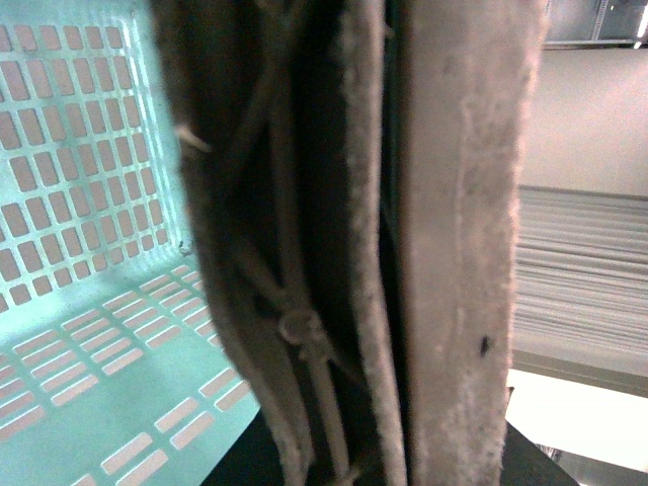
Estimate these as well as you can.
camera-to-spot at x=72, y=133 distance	27.0 cm
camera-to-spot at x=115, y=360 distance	25.7 cm
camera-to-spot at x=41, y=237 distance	27.1 cm
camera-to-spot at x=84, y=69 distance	26.5 cm
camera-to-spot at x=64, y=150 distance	26.9 cm
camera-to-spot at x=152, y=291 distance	32.0 cm
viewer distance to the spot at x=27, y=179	25.8 cm
